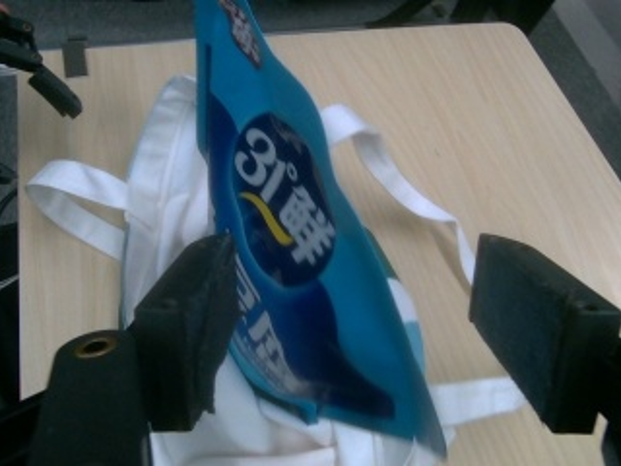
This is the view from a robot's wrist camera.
Comparing the point at x=596, y=210 with the point at x=10, y=88, the nearer to the camera is the point at x=596, y=210.
A straight line from the point at x=596, y=210 to the point at x=10, y=88 would be 1.345 m long.
Seen from the camera, of the point at x=4, y=282 and the point at x=588, y=420 the further one is the point at x=4, y=282.
The z-distance from the camera to the point at x=536, y=433 is 0.333 m.
The range from the camera to the point at x=35, y=133 is 0.390 m.
The camera sees the point at x=398, y=255 at a depth of 0.380 m.
